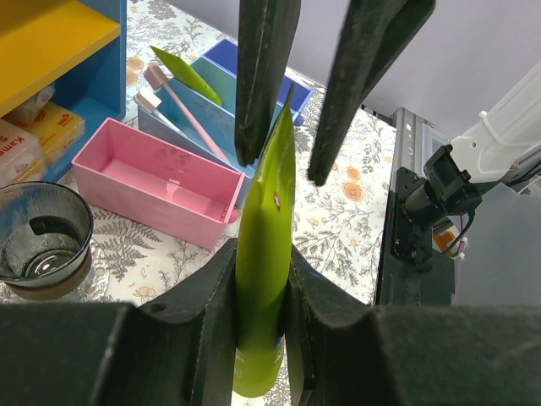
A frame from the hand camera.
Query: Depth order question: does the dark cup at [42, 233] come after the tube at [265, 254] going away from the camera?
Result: yes
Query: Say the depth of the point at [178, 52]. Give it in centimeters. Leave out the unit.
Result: 58.4
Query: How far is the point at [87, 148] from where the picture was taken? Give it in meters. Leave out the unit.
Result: 0.345
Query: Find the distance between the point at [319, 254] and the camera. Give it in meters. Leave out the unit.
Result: 0.459
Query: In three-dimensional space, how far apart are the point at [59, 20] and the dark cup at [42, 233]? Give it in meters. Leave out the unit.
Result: 0.209
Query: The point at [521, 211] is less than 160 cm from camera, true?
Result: yes
